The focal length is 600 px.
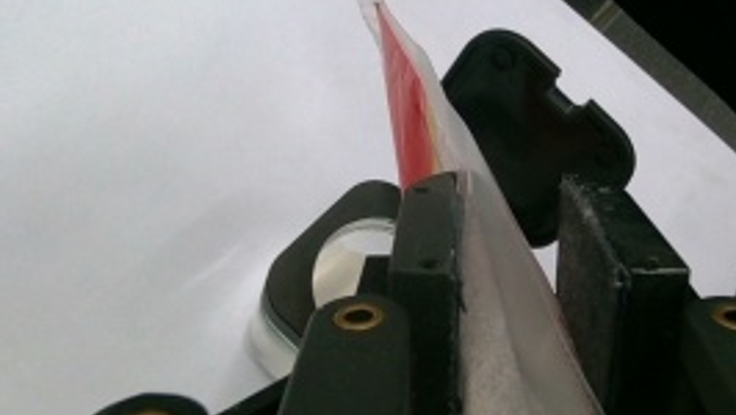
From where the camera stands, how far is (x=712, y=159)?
422 millimetres

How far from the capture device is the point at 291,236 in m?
0.316

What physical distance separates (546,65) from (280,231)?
172 mm

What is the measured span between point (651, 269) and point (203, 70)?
30.7cm

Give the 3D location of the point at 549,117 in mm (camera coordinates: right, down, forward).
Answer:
(62, -31, 199)

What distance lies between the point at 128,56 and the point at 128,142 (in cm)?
5.1

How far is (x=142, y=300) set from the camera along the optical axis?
0.286 metres

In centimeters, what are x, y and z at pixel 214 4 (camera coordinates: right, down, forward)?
(-8.7, -11.7, 36.1)

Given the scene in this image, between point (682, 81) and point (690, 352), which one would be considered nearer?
point (690, 352)

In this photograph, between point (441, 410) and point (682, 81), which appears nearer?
point (441, 410)

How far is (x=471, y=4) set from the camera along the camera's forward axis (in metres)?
0.419

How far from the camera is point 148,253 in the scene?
0.295 m

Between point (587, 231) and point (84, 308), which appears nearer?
point (587, 231)

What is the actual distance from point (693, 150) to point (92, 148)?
1.276 feet

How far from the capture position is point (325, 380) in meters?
0.065

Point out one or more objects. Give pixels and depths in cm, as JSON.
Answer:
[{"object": "jar", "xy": [327, 280], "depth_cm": 24.3}]

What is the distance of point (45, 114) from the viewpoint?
1.014 ft

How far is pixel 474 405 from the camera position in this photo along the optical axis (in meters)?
0.077
